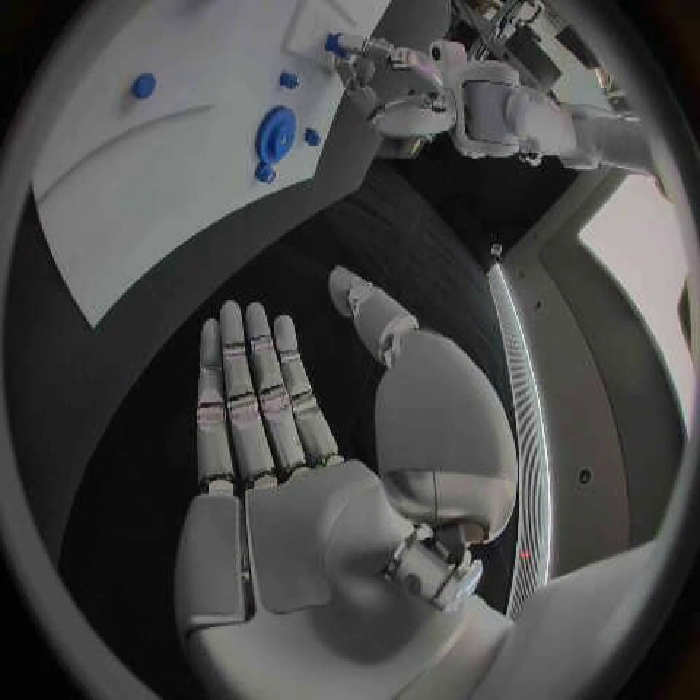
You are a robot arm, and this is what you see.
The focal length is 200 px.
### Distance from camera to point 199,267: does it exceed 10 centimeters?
yes

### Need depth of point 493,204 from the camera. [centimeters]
210.6 centimeters

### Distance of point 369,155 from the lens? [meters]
0.537 meters

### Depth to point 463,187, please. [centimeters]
214.6 centimeters

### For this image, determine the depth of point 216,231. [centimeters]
20.1 centimeters

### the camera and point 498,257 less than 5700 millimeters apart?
yes

